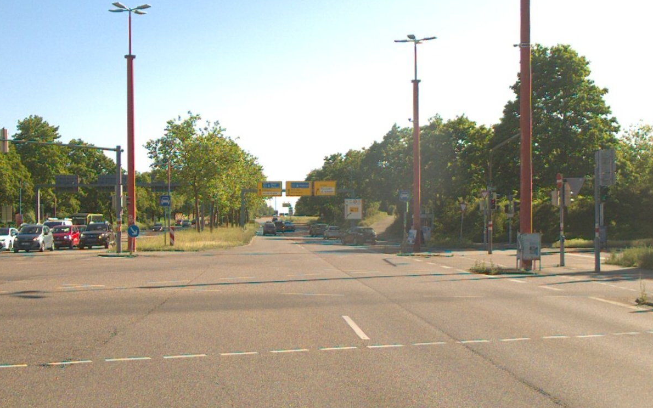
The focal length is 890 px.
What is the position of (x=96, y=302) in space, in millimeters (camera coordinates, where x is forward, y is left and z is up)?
(17281, 4556, -1866)

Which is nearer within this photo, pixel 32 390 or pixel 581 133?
pixel 32 390

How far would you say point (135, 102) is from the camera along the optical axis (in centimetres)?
4750

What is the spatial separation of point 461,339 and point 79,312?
6.83 meters

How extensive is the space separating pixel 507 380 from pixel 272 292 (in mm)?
11400

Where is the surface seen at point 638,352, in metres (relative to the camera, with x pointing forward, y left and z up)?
(11.46, -3.93, -1.80)

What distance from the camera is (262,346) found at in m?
11.6

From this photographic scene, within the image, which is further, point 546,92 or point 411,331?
point 546,92

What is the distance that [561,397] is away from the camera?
27.3 ft

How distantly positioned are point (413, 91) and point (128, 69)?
18065 millimetres

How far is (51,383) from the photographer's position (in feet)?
28.4

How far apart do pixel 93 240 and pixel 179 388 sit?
152ft

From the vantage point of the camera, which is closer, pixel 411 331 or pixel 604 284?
pixel 411 331

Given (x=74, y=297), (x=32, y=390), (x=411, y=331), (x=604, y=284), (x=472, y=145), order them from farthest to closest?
(x=472, y=145), (x=604, y=284), (x=74, y=297), (x=411, y=331), (x=32, y=390)

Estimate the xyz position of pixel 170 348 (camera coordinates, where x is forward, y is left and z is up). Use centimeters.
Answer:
(1120, 199, -176)

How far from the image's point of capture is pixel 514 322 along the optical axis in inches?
581

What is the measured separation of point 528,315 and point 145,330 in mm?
6959

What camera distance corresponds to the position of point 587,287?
899 inches

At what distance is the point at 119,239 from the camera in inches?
1803

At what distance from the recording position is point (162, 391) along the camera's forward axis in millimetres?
8385

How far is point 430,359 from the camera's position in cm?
1073

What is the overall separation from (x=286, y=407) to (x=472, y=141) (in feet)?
223

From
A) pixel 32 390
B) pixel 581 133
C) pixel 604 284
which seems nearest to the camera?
pixel 32 390
